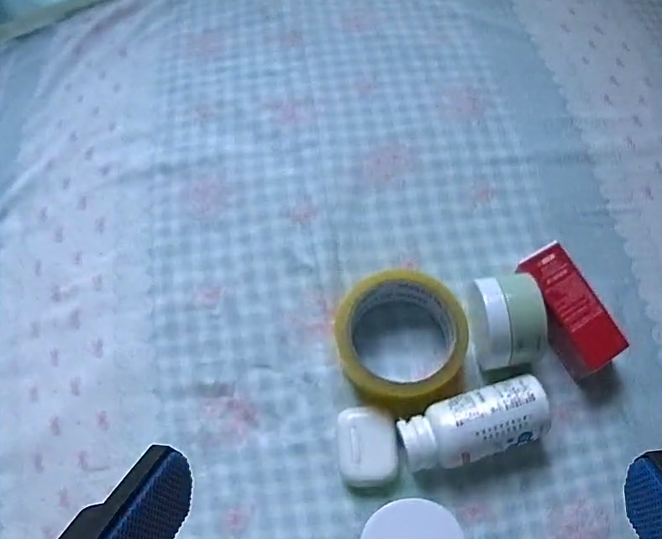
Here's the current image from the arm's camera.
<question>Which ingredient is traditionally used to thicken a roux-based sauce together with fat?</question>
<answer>Flour</answer>
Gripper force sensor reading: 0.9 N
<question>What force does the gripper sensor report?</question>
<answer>0.9 N</answer>
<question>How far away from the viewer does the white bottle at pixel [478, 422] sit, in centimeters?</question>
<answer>~32.6 cm.</answer>
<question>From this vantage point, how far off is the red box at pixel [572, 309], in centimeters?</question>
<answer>~36.0 cm.</answer>
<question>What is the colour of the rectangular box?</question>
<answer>Red</answer>
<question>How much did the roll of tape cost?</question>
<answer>The price of the tape cannot be determined from the photo.</answer>
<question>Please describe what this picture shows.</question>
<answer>Several small items, including a roll of tape, a bottle, a jar and a box, lie on a checked and floral fabric between the tips of a gripper.</answer>
